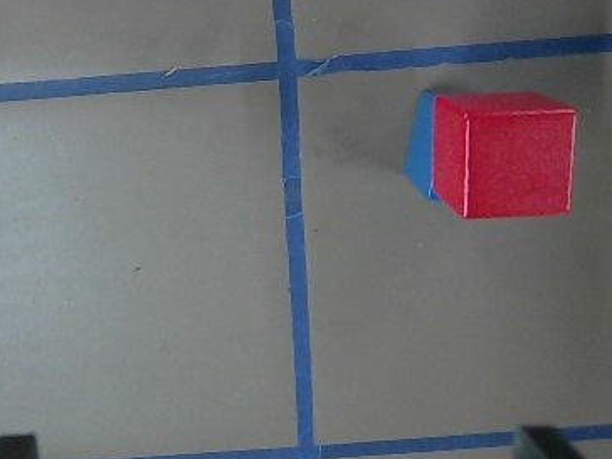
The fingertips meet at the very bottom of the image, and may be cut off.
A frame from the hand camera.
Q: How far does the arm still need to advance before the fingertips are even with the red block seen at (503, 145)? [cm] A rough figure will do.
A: 19cm
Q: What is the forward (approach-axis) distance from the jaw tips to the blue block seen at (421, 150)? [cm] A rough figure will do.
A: 26cm
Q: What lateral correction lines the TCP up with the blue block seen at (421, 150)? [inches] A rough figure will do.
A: 4in to the right
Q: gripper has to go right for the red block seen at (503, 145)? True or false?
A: true
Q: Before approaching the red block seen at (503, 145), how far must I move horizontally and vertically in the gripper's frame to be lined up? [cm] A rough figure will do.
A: 11cm to the right / 5cm up
